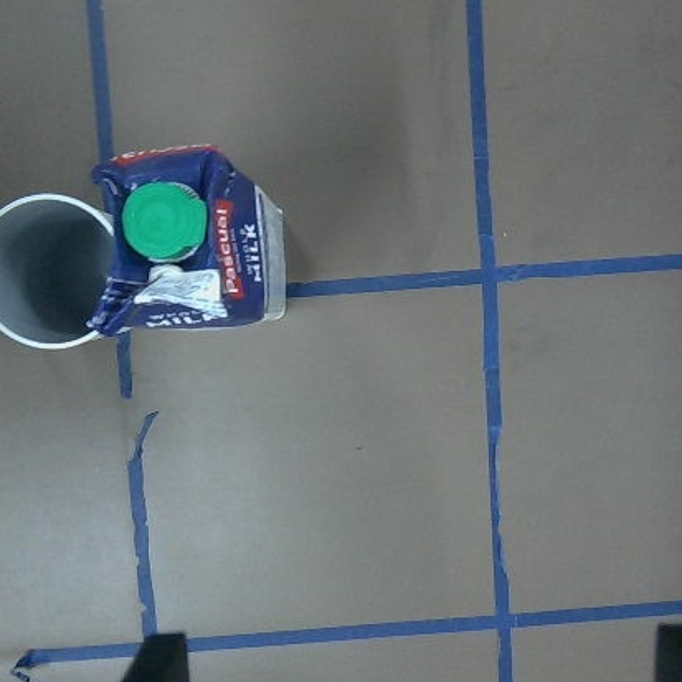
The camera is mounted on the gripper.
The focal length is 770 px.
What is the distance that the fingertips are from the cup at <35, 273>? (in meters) 0.399
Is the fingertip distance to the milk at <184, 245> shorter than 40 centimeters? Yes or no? yes
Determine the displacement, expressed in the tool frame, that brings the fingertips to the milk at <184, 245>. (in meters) 0.083 to the left, 0.090 up, 0.161 forward
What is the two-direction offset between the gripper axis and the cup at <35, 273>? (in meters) 0.214 to the left, 0.081 up
